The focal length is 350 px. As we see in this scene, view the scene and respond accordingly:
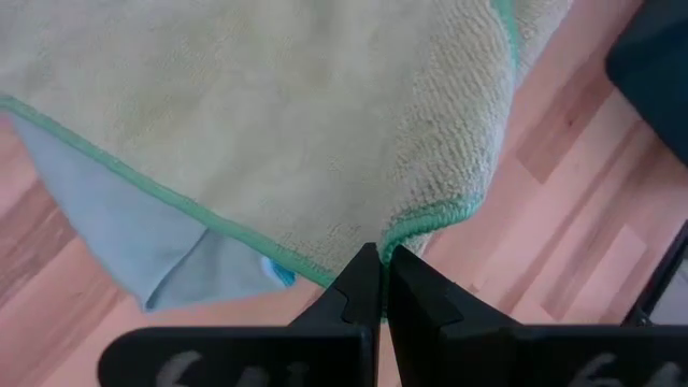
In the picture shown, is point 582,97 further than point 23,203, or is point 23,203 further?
point 582,97

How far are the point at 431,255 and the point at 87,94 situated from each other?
9.56 inches

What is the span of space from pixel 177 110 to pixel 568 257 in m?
0.315

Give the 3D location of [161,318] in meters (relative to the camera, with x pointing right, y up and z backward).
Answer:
(-0.113, -0.074, -0.210)

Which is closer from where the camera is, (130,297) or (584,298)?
(130,297)

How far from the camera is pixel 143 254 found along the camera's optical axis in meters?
0.199

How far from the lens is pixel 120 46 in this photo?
20.4 centimetres

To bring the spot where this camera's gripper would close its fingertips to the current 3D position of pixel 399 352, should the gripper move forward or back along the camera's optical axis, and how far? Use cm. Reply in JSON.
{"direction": "back", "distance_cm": 2.4}

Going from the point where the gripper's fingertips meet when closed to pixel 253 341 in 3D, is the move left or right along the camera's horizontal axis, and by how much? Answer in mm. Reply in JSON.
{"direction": "left", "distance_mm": 20}

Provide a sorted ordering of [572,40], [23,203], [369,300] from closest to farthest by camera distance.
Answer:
[369,300] < [23,203] < [572,40]

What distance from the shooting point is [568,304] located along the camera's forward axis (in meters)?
0.288

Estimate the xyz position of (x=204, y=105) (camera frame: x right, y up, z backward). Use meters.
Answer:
(-0.088, 0.056, -0.215)

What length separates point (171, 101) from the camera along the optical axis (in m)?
0.211

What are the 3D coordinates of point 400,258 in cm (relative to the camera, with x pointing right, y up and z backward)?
(1.4, -1.6, -9.1)

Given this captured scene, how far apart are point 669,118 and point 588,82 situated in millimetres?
74

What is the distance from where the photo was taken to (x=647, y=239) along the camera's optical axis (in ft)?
1.020

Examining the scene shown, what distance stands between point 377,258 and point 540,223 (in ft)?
0.790

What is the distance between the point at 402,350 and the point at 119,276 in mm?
184

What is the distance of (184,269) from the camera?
0.204 m

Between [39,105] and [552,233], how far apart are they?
1.190 ft

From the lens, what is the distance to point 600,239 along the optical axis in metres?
0.297

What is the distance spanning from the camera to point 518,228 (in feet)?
0.904

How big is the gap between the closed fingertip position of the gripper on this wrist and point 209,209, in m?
0.138

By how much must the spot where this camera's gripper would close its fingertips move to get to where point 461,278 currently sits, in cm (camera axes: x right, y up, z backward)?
(7.6, -4.3, -15.3)

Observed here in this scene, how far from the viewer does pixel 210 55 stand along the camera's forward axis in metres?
0.216

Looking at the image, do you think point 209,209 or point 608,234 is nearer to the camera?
point 209,209

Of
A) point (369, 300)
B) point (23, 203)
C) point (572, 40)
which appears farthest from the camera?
point (572, 40)
